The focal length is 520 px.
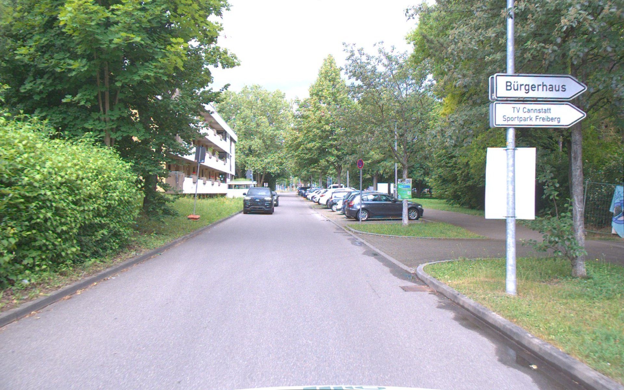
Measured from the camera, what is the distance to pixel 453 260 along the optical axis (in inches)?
471

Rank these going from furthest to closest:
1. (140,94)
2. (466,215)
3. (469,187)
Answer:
(469,187), (466,215), (140,94)

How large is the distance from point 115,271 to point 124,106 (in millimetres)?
6834

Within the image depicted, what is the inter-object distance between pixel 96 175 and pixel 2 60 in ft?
17.3

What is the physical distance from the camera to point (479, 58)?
963cm

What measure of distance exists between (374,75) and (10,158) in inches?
625

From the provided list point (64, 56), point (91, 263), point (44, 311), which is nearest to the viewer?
point (44, 311)

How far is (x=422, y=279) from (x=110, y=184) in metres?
6.32

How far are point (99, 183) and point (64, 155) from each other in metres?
0.91

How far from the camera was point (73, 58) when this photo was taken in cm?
1377

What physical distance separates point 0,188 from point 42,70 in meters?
7.13

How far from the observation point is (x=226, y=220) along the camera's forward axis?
2698 centimetres

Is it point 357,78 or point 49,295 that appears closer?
point 49,295

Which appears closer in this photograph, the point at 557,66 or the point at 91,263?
the point at 557,66

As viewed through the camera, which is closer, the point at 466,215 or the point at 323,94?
the point at 466,215

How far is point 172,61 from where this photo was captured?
41.1 ft

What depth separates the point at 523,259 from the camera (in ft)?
39.1

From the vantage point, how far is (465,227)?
21.8 meters

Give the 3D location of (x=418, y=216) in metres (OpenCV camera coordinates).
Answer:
(5.35, 1.26, 27.77)

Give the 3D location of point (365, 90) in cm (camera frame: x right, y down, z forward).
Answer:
(186, -371, 2023)

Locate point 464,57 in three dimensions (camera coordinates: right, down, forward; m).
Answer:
(2.68, -2.33, 9.53)

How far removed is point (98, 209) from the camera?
950 cm

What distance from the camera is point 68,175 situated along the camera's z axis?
8535mm
